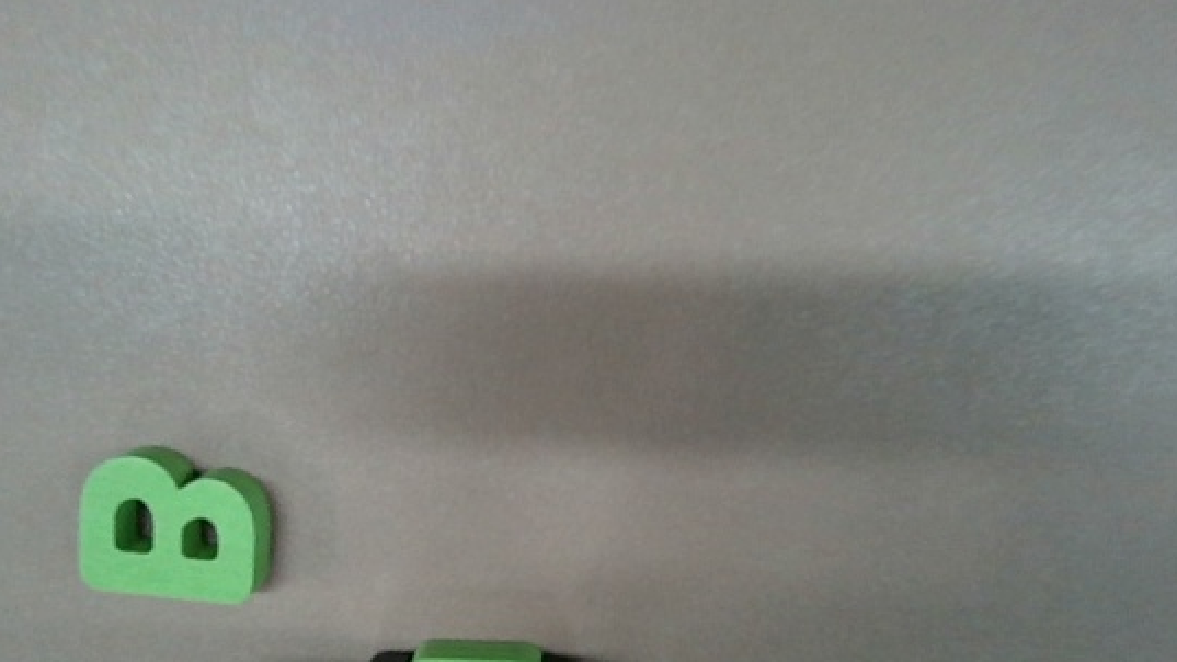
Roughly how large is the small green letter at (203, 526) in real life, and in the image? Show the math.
Physical span ≈ 3.3 cm
Edge pixels: (79, 513), (271, 534)
Span in the image = sqrt((271 - 79)^2 + (534 - 513)^2) = 193 px
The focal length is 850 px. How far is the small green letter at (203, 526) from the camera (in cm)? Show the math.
Depth = focal length * physical span / span in the image = 850 * 3.3 / 193 = 14.5 cm
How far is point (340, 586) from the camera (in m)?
0.154
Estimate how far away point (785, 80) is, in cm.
13.8
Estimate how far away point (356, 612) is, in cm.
15.4
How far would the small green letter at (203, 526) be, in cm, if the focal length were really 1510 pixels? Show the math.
Depth = focal length * physical span / span in the image = 1510 * 3.3 / 193 = 25.8 cm
